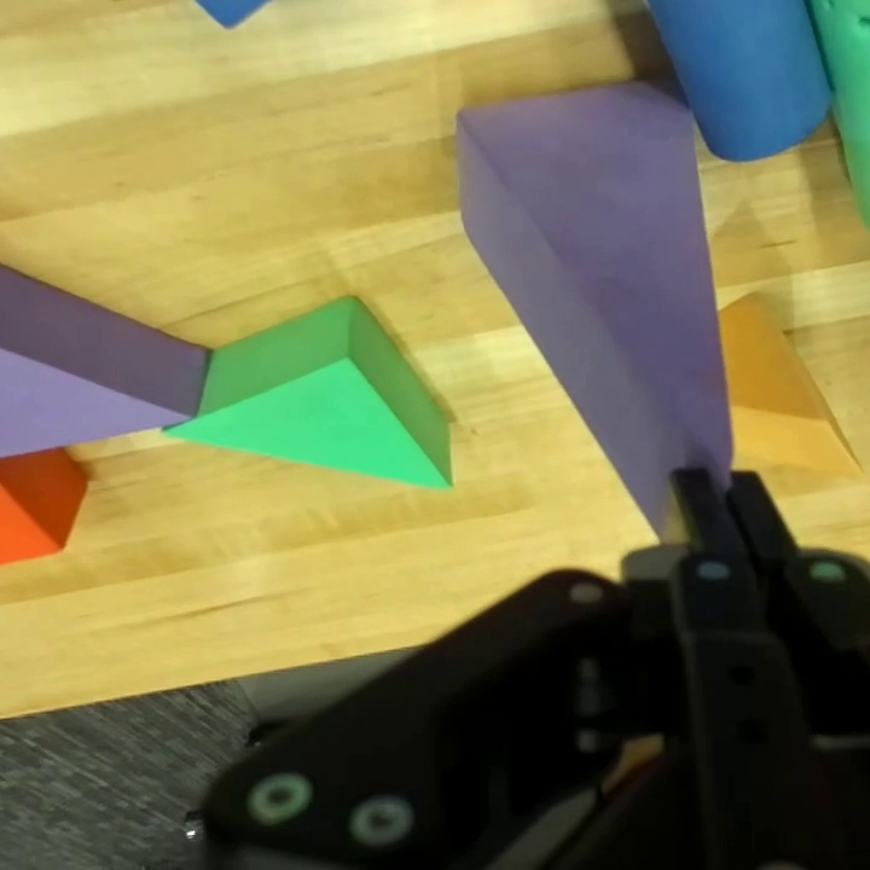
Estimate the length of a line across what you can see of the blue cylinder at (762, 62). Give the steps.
Actual span ≈ 3.8 cm
Edges: (681, 86), (818, 47)
Span in pixels = sqrt((818 - 681)^2 + (86 - 47)^2) = 142 px
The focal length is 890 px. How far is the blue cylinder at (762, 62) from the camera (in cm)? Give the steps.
Distance = focal length * actual span / span in pixels = 890 * 3.8 / 142 = 23.8 cm
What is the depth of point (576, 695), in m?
0.119
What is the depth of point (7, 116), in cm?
25.7
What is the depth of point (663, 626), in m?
0.121
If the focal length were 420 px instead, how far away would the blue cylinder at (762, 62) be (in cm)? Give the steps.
Distance = focal length * actual span / span in pixels = 420 * 3.8 / 142 = 11.2 cm
